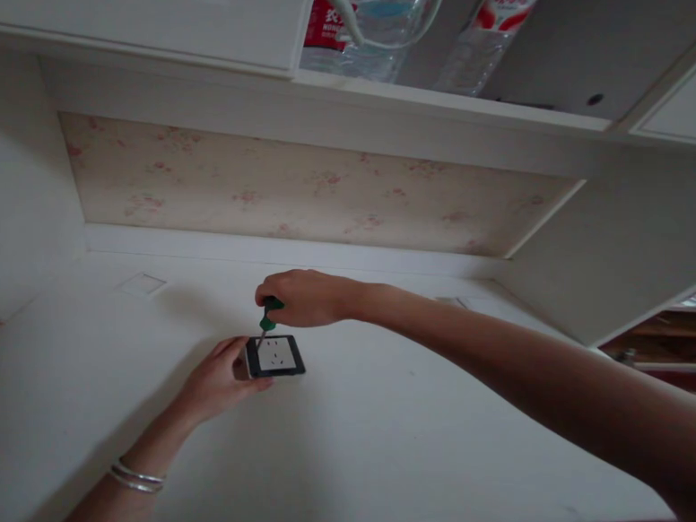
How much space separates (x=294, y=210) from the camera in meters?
0.671

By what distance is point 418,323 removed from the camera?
0.823 ft

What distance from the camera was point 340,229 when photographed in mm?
748

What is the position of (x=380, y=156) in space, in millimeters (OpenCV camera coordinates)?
(70, -307, 633)

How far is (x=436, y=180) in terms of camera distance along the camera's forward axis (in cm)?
73.2

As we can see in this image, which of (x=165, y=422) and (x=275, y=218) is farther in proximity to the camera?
(x=275, y=218)

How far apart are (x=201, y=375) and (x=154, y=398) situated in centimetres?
6.9

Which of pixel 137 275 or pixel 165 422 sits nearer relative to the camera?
pixel 165 422

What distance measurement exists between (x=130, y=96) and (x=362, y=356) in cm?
73.2

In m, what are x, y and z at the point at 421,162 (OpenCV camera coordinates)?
(0.161, -0.299, 0.677)

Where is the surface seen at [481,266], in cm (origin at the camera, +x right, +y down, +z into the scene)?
(38.0, 1.3, 98.2)

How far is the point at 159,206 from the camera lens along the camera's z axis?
0.559 metres

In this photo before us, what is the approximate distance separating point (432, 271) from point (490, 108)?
62.4 cm

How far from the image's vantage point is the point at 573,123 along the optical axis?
1.246 feet

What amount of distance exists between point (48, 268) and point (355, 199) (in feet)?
2.324

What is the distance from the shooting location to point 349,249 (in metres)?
0.795

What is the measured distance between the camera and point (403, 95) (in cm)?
29.9

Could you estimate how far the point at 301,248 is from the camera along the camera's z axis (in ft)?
2.443

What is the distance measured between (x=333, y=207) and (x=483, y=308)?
0.555 meters

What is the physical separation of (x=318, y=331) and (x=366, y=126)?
1.767 feet
